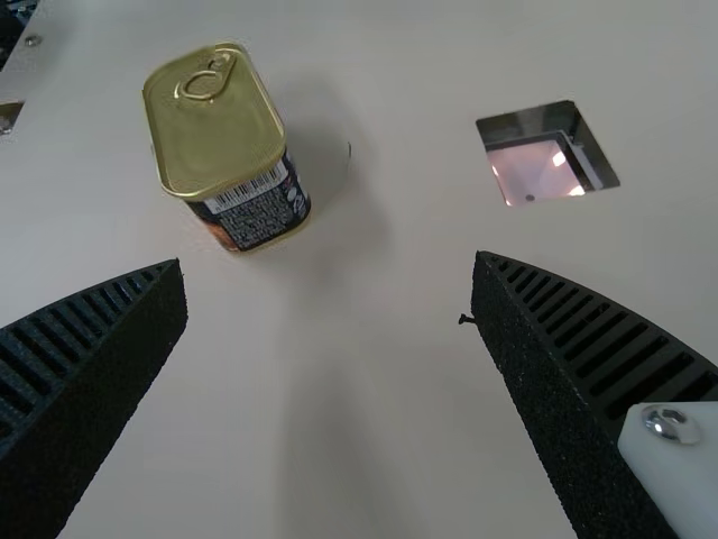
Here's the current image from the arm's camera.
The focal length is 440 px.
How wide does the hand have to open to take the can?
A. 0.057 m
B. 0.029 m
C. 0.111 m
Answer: A
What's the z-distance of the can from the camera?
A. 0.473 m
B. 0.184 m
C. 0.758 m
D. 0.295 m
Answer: B
